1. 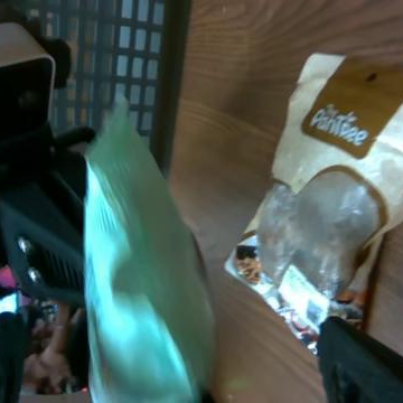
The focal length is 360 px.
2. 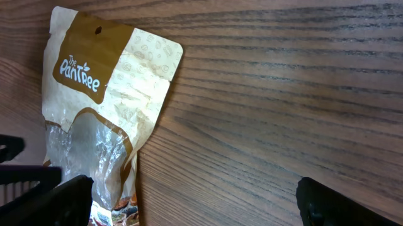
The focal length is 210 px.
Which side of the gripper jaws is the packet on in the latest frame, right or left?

left

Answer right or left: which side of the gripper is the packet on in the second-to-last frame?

right

